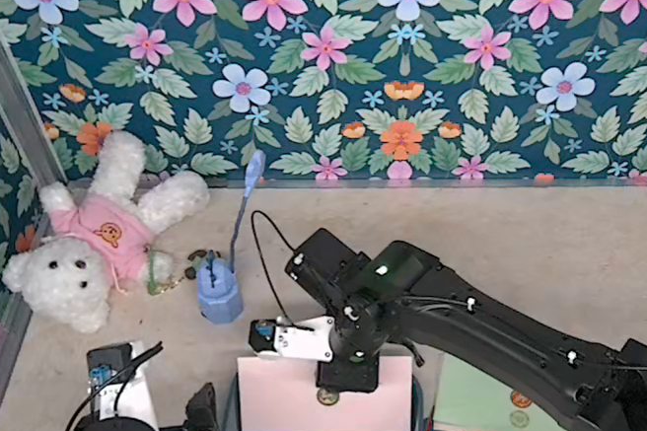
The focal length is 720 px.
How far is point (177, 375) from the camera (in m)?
0.997
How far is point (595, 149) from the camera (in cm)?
121.8
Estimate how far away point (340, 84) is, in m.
1.114
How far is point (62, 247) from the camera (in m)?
1.011
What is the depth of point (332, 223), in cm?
117.3
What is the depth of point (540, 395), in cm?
58.4
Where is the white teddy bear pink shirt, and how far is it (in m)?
(100, 245), 1.042 m
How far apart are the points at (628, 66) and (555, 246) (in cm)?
29.2
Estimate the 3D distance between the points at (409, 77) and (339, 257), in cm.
47.5
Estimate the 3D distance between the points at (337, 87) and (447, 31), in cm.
18.8
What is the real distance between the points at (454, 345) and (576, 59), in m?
0.637
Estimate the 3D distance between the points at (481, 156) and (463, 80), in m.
0.160
